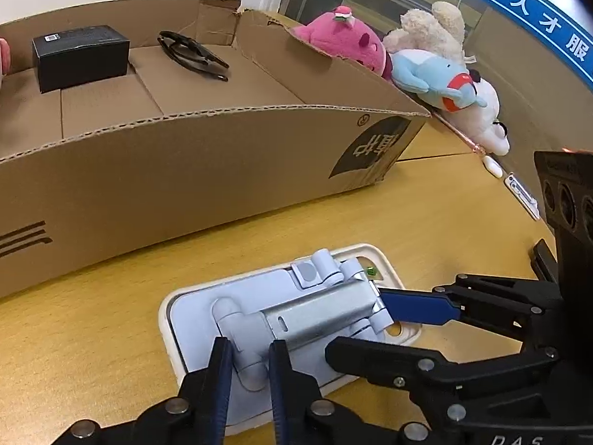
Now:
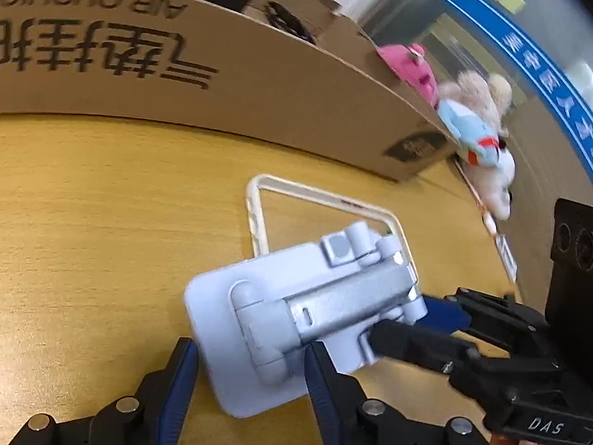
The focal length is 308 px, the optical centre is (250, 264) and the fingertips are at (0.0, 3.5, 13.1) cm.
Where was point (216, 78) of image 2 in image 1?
[49, 227]
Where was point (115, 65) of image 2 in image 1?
out of view
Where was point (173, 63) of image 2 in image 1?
out of view
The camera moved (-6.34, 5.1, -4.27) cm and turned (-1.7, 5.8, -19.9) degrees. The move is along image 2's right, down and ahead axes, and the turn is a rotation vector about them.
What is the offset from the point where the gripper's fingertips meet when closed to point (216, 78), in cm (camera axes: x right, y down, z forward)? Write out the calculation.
Same point in image 1: (49, 227)
Lens distortion: too large to triangulate
Depth by eye ≈ 14.0 cm
Right of the camera ≈ -1.8 cm
Down from the camera ≈ -9.8 cm
From the fingertips = (right, down, depth) - fingertips = (-1.8, -9.8, 14.0) - (0.0, 3.5, 13.1) = (-1.8, -13.3, 0.9) cm
If I closed now, would that point be between the fingertips? no
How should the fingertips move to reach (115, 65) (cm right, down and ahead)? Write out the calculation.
Same point in image 1: out of view, so can't triangulate
Depth by eye ≈ 11.4 cm
Right of the camera ≈ -6.4 cm
Down from the camera ≈ -9.5 cm
From the fingertips = (right, down, depth) - fingertips = (-6.4, -9.5, 11.4) - (0.0, 3.5, 13.1) = (-6.4, -13.0, -1.7) cm
If I closed now, would that point be between the fingertips? no
